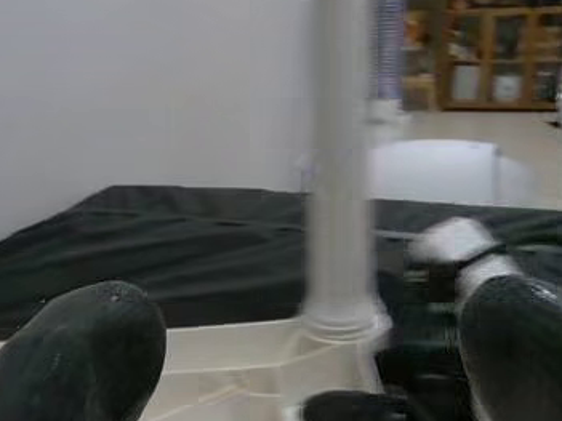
Measured from the camera, the farther of the surface at (74, 344) and the surface at (266, 338) is the surface at (266, 338).
From where the picture was taken, the surface at (264, 348) is about 368 millimeters away.
From the viewpoint of this photo, the surface at (313, 128) is 359 millimeters away.
